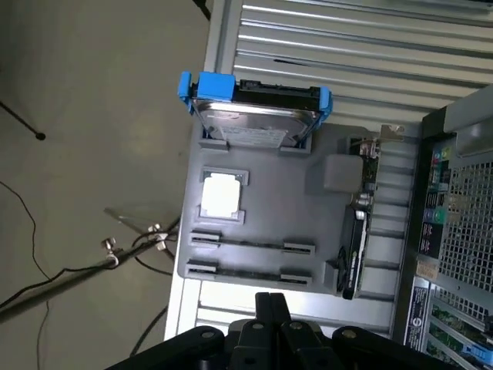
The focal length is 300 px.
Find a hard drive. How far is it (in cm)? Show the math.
Position in the image: (243, 113)
Opposite edges: (186, 104), (322, 122)
Size in the image = sqrt((322 - 186)^2 + (122 - 104)^2) = 137 px
True size ≈ 11.1 cm
Distance = focal length * true size / size in the image = 300 * 11.1 / 137 = 24.3 cm
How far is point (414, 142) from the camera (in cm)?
37.5
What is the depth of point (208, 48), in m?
0.39
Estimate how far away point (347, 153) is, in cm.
33.6
